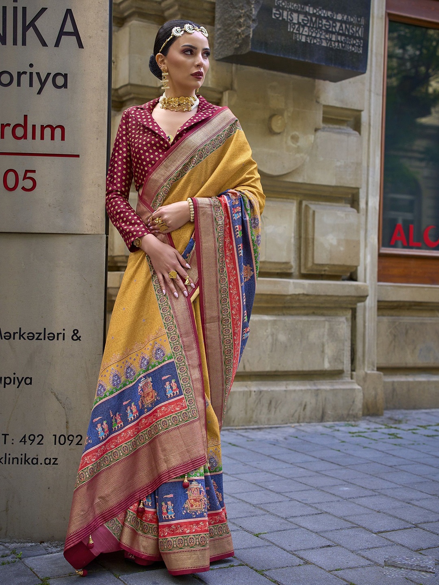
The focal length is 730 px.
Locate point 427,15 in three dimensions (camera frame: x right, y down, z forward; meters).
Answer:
(2.11, -2.81, 7.36)

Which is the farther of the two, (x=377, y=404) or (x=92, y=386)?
(x=377, y=404)

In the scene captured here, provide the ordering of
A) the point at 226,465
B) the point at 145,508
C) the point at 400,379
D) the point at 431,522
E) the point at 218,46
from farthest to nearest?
the point at 400,379, the point at 218,46, the point at 226,465, the point at 431,522, the point at 145,508

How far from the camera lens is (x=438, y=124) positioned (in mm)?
7688

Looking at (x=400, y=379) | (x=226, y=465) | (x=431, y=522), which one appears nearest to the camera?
(x=431, y=522)

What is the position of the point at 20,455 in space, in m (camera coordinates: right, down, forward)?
(-0.87, 0.71, 3.16)

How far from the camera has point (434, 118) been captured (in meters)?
7.66

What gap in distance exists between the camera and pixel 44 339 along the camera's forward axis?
3.19 m

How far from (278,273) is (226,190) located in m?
3.33

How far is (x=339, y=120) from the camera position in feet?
21.9

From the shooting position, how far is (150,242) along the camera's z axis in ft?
9.43

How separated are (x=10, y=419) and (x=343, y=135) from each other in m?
4.38

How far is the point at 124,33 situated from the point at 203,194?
3.32 m

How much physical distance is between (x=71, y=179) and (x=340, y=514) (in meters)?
2.09

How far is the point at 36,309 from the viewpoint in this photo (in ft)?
10.4

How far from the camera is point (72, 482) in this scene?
10.5 feet

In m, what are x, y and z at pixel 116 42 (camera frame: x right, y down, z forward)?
(-0.84, -2.02, 5.87)

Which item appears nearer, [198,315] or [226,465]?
[198,315]

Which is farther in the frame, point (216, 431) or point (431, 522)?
point (431, 522)

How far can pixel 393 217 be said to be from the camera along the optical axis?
7.35 m

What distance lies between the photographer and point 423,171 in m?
7.54

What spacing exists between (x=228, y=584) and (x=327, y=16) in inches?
187

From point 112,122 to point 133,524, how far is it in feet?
12.7
